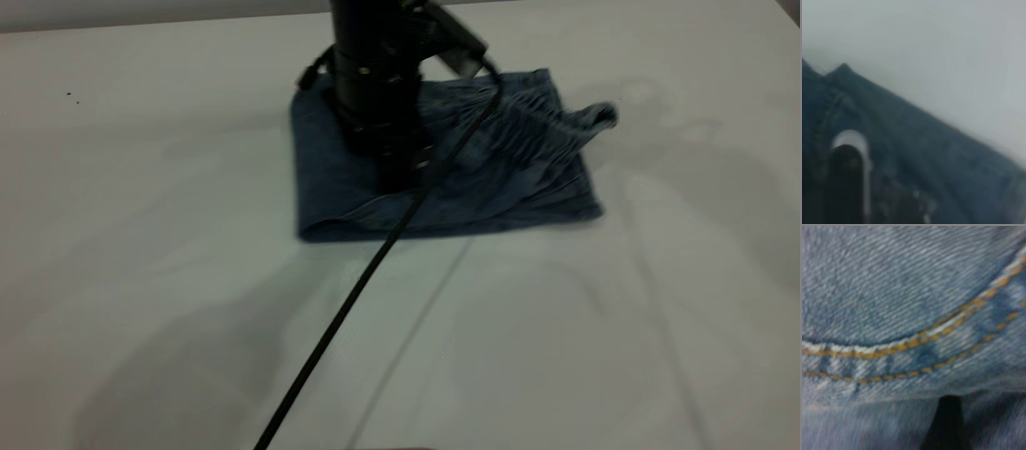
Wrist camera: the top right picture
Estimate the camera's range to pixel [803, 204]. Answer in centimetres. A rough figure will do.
~43 cm.
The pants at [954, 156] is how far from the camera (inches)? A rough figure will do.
~19 in.
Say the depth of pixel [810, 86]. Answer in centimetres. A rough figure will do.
~49 cm.
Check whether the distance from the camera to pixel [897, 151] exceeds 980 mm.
No.
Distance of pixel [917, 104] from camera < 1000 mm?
Yes.
